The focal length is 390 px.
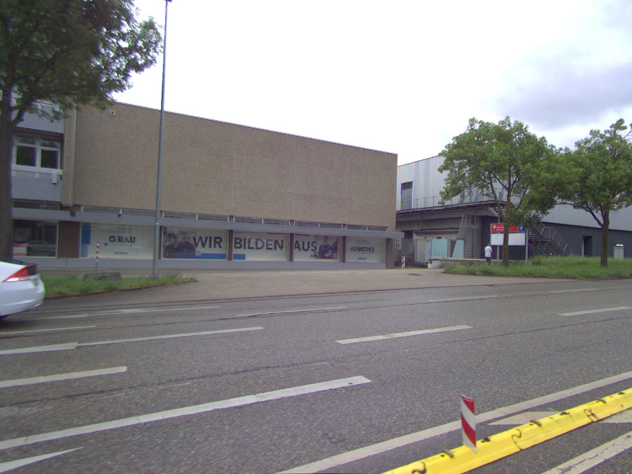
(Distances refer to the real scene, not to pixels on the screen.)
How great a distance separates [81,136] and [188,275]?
1527cm

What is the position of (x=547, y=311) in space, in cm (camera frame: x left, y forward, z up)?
(-526, 872, -162)

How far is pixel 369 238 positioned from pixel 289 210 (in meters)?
8.65

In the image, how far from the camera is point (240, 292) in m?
12.8

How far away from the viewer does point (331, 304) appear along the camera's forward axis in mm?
10111

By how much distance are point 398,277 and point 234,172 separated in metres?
16.3

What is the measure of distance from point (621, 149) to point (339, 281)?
808 inches

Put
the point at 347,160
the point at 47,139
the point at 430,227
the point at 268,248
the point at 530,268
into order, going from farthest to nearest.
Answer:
the point at 430,227 > the point at 347,160 > the point at 268,248 > the point at 47,139 > the point at 530,268

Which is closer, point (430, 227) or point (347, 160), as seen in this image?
point (347, 160)

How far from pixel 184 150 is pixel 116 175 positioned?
15.2ft

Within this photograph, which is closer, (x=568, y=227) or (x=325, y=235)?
(x=325, y=235)

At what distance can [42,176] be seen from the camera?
23621 mm

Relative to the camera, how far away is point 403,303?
33.3ft

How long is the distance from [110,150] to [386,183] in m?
22.0

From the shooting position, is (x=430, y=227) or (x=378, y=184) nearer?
(x=378, y=184)

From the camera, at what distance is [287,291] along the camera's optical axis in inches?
514

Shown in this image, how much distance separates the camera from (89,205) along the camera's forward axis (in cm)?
2491

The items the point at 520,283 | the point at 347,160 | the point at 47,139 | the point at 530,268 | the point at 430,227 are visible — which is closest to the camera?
the point at 520,283

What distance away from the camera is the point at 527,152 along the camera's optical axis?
20008 mm

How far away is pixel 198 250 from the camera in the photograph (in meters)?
28.5

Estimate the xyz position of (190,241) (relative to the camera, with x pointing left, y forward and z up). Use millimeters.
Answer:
(9021, 28283, -277)

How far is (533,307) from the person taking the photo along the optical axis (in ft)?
31.1

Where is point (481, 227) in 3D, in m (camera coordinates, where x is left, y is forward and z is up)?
(-16.29, 37.82, 0.90)
